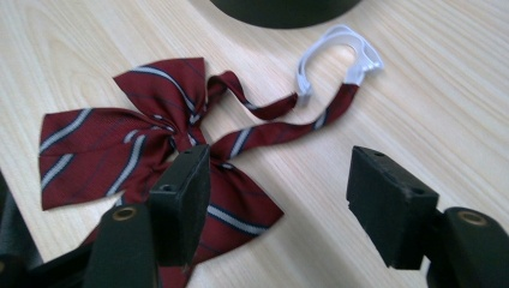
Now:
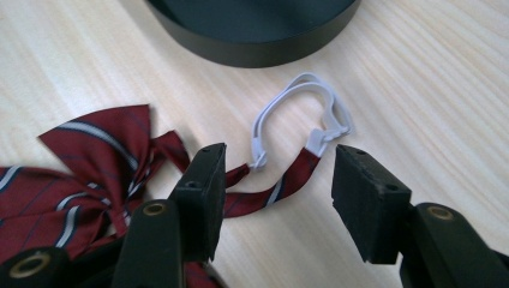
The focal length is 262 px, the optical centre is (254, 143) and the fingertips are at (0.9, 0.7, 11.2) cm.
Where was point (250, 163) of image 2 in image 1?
[298, 93]
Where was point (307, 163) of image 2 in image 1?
[347, 92]
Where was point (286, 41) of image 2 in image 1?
out of view
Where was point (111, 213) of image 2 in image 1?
[175, 137]
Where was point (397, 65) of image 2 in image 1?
[414, 22]
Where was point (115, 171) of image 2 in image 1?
[179, 103]
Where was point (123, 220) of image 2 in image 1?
[187, 141]
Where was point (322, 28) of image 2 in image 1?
out of view
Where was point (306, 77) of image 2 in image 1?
[339, 29]
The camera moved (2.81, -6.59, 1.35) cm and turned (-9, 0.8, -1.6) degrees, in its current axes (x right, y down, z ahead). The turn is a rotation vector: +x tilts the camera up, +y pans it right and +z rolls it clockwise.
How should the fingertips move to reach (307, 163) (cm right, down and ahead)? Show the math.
Match in image 1: (347, 92)
Lens distortion: small
Without the rotation = (347, 92) rotated by (9, -0.8, 1.6) degrees = (349, 51)
Disparity in y = 51 - 163 = -112 px
Pixels from centre = 51 - 143 = -92 px
Depth = (focal length × move down - pixels from centre × move ahead) / disparity = (262 × (-6.59) - (-92) × 1.35) / (-112) = (-1726.58 - (-124.2)) / (-112) = -1602.38 / (-112) = 14.3 cm
Right of the camera = (x - centre x) × depth / focal length = (307 - 254) × 14.3 / 262 = 2.9 cm
Down from the camera = (y - centre y) × depth / focal length = (163 - 143) × 14.3 / 262 = 1.1 cm
From the fingertips = (right, down, depth) - fingertips = (2.9, 1.1, 14.3) - (0.9, 0.7, 11.2) = (2.0, 0.4, 3.1) cm
Between the fingers? no
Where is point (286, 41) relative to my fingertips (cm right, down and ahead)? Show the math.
Match in image 1: out of view, so can't triangulate
Depth ≈ 13.9 cm
Right of the camera = (x - centre x) × depth / focal length = (286 - 254) × 13.9 / 262 = 1.7 cm
Down from the camera = (y - centre y) × depth / focal length = (41 - 143) × 13.9 / 262 = -5.4 cm
From the fingertips = (right, down, depth) - fingertips = (1.7, -5.4, 13.9) - (0.9, 0.7, 11.2) = (0.8, -6.1, 2.7) cm
Between the fingers? no
